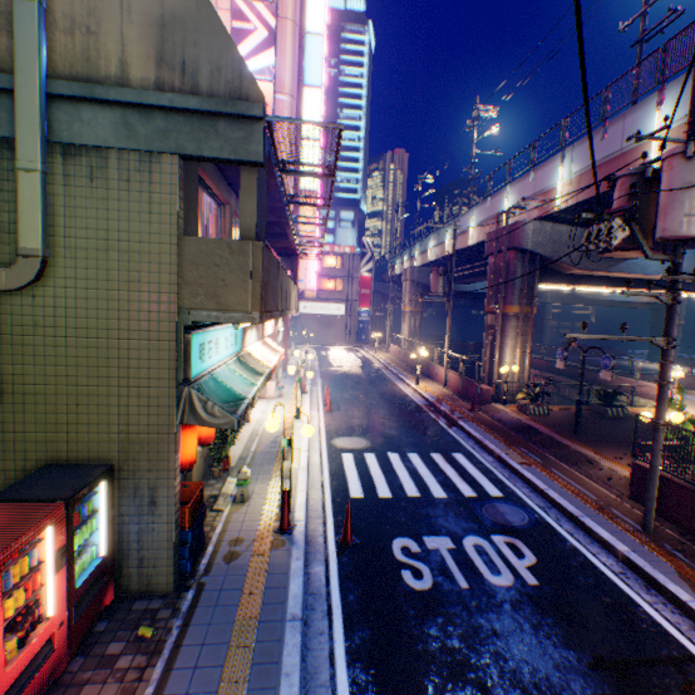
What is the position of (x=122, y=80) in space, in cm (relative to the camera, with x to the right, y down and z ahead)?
(-306, -364, 561)

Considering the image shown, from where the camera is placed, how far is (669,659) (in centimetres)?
551

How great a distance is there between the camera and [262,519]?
8.52m

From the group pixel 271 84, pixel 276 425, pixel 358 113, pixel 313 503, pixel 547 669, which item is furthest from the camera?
pixel 358 113

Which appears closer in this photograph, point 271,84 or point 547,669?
point 547,669

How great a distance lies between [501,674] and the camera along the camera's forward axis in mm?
5241

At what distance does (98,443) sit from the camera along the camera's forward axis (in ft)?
19.9

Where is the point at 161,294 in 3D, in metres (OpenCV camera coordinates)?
(-2.67, -0.77, 5.92)

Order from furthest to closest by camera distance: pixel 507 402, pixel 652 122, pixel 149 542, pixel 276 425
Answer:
1. pixel 507 402
2. pixel 652 122
3. pixel 276 425
4. pixel 149 542

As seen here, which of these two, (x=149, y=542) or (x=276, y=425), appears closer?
(x=149, y=542)

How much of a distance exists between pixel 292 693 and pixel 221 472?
6.29 metres

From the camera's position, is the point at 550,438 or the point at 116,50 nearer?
the point at 116,50

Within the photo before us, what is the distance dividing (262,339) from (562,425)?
12.5 meters

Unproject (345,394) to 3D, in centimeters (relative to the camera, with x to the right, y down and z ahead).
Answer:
(-6, 261, 2231)

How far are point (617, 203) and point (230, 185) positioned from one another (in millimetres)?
8737

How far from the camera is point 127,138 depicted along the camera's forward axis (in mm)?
5649

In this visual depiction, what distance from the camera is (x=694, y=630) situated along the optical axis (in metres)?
6.01

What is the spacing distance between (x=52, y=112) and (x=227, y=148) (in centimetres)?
229

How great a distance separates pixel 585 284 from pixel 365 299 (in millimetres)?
34919

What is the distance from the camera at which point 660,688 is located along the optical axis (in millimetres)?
5066

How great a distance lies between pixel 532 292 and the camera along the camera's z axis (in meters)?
19.7

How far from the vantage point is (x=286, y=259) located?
2320 centimetres

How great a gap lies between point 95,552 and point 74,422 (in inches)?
73.0
